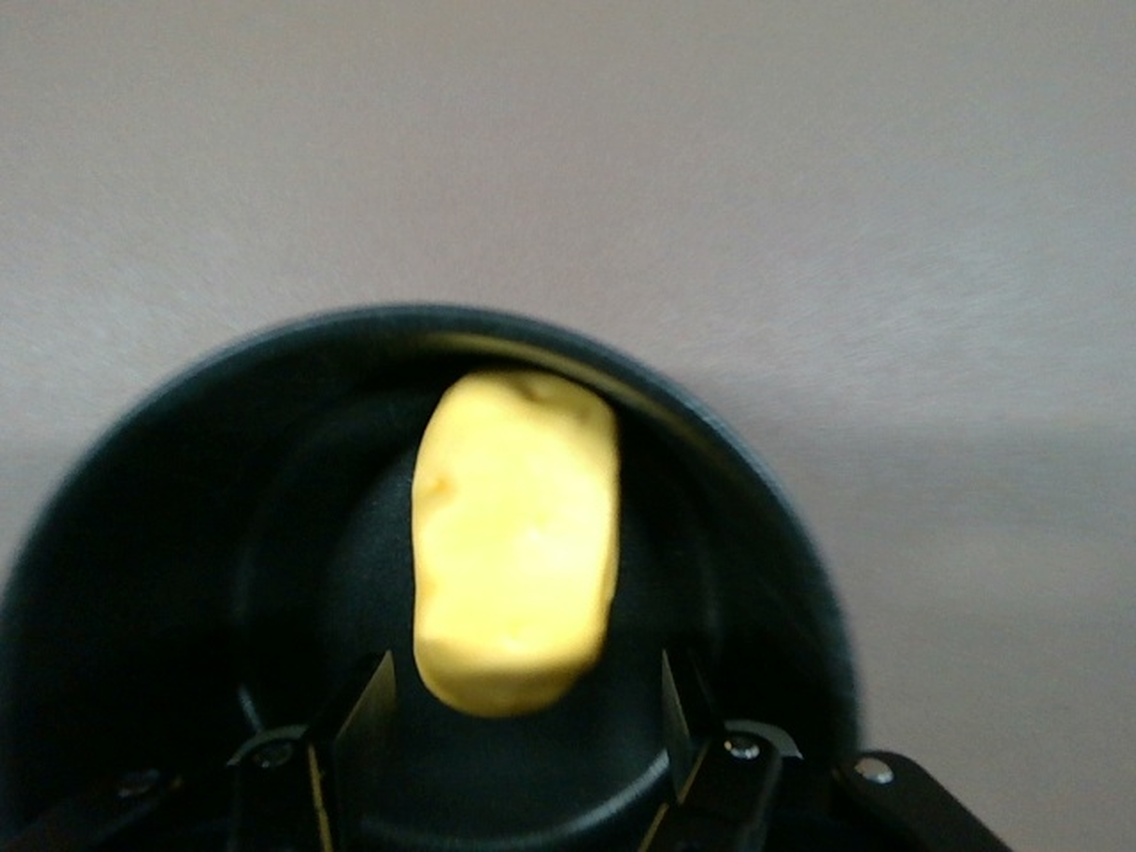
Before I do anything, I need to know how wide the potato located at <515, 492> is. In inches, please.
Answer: My estimate is 1.9 in.
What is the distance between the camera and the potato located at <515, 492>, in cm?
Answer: That's 16.3 cm.
